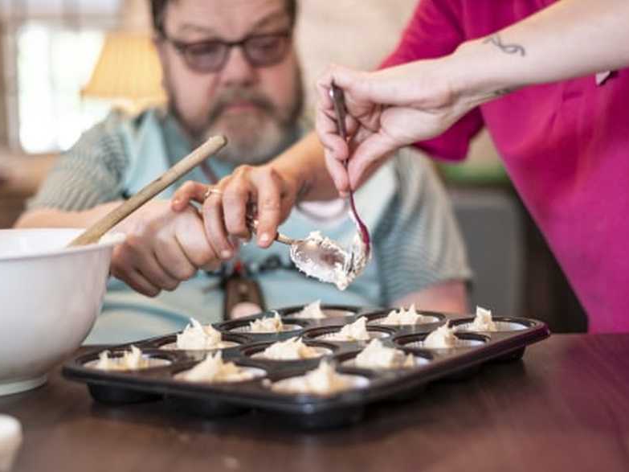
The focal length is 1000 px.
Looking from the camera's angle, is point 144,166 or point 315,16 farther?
point 315,16

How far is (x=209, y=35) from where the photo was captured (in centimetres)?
198

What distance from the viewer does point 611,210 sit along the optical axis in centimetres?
125

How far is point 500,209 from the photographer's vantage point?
121 inches

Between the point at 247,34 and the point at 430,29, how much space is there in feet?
2.07

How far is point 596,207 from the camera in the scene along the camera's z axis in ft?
4.17

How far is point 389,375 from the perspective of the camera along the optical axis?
732 millimetres

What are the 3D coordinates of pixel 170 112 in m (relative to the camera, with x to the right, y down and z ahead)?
(-0.30, -0.26, 2.07)

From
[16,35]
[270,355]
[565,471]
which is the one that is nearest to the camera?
[565,471]

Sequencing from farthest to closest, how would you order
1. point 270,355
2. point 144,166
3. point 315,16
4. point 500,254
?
point 315,16 → point 500,254 → point 144,166 → point 270,355

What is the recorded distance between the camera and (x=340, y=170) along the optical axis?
1088 mm

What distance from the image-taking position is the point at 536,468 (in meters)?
0.61

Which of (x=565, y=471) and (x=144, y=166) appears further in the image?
(x=144, y=166)

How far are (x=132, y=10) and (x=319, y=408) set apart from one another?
384 centimetres

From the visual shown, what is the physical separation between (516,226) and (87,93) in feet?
4.49

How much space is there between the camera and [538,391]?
82cm

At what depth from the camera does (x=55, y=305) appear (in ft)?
2.78

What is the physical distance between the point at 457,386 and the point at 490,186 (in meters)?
3.03

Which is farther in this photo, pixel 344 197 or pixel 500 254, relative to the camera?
pixel 500 254

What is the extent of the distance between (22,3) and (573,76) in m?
5.33

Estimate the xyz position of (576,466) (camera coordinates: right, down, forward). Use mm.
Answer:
(162, 143, 614)

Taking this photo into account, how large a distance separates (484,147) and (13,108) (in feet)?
9.47

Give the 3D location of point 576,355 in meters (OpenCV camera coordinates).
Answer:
(0.25, 0.12, 0.97)
